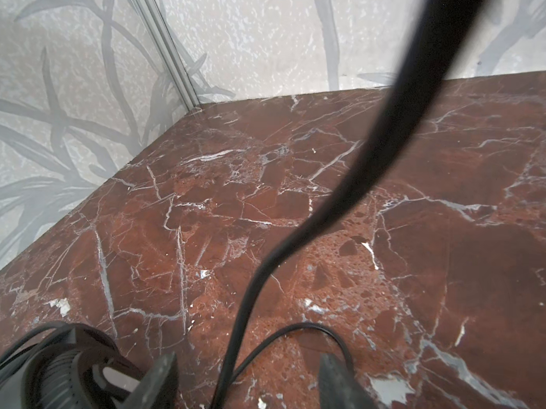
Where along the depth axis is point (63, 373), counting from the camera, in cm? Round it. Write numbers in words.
Twelve centimetres.
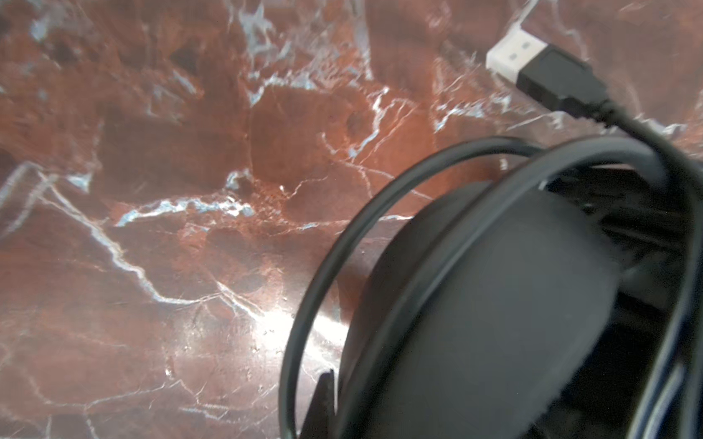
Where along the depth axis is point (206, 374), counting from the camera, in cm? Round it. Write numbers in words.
Fourteen centimetres.
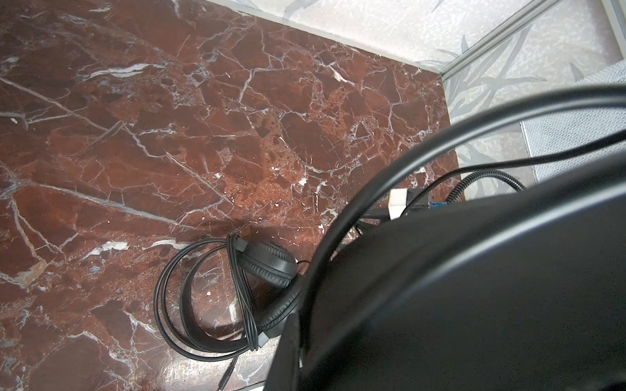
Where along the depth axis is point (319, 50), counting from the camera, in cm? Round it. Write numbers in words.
Sixty centimetres.
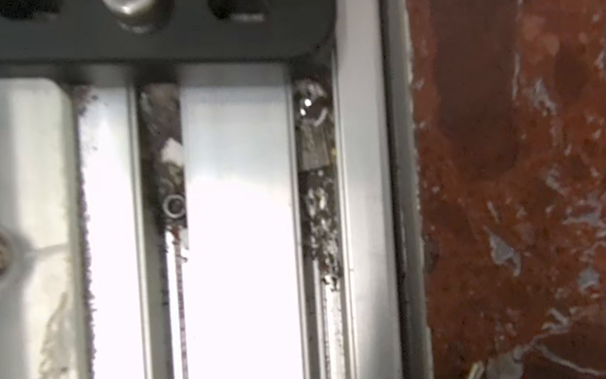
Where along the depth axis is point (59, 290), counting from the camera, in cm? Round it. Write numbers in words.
Ten centimetres.
